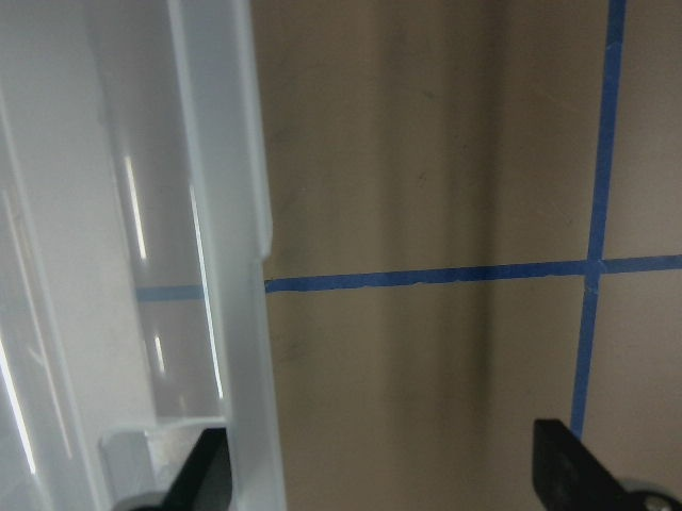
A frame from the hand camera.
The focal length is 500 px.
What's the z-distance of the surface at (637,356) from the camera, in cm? Roughly 34.8 cm.
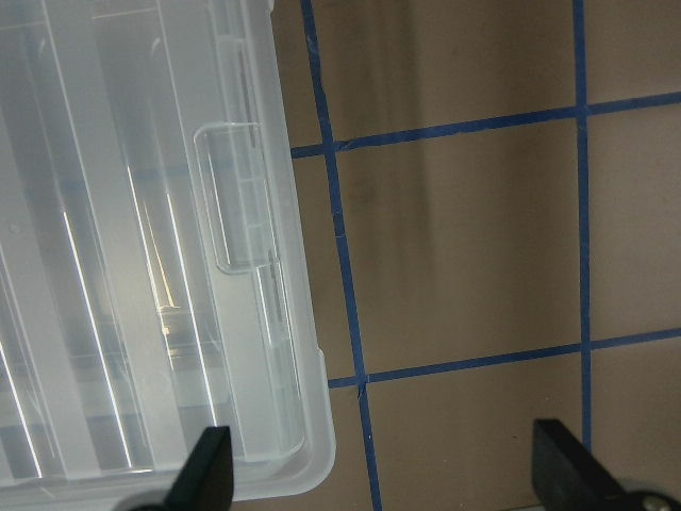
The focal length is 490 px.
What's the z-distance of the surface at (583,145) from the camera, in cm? Roughly 46.7 cm.
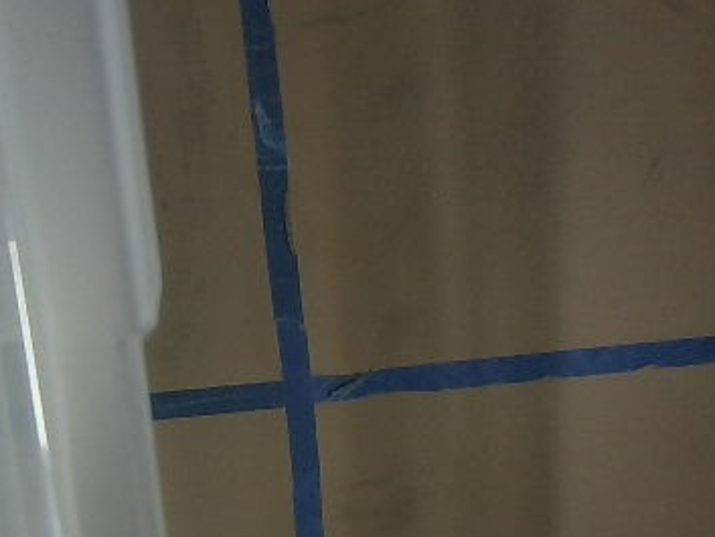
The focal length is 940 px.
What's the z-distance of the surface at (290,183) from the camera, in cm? Roughly 30.7 cm.
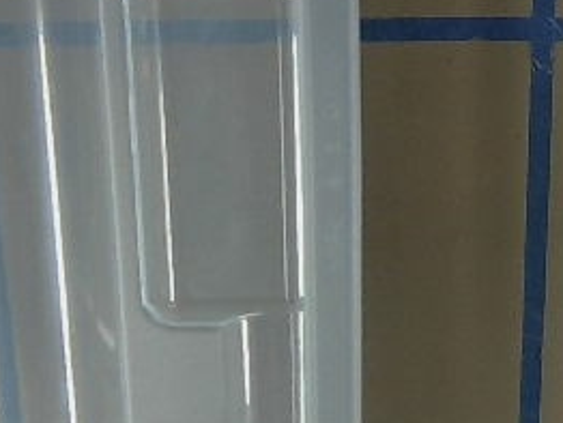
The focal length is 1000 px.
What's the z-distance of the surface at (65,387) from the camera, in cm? Roughly 46.3 cm.
